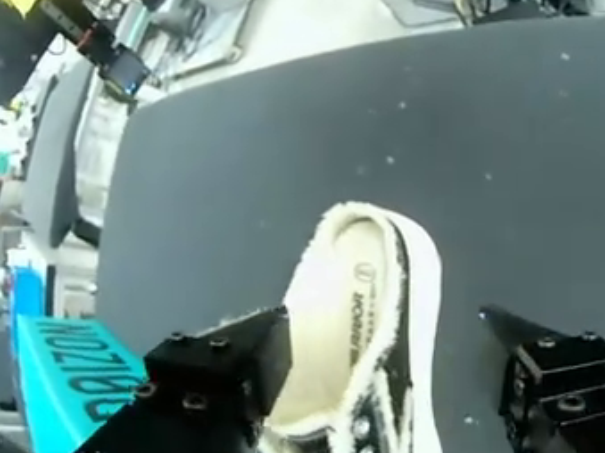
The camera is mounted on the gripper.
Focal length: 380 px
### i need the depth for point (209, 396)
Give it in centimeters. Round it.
~8 cm

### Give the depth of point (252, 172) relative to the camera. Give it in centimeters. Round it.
~36 cm

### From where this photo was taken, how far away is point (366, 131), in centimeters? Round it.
~28 cm

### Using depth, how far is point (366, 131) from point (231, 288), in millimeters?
~192 mm

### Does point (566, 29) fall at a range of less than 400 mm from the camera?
yes

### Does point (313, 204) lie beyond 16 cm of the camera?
yes

